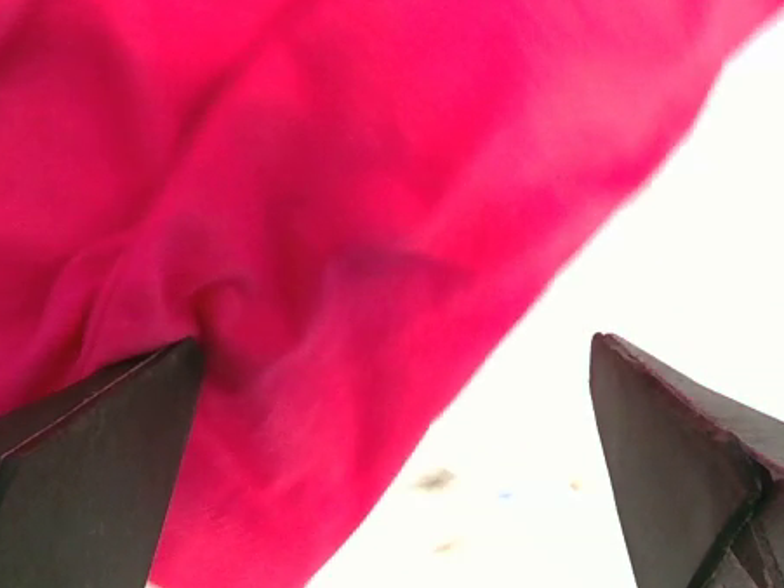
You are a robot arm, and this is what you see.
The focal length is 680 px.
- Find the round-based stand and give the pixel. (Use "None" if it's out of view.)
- None
- Give the pixel coordinates of the cloth. (Use "None" if it's out of view.)
- (294, 126)
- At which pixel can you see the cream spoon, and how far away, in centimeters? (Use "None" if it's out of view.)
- None
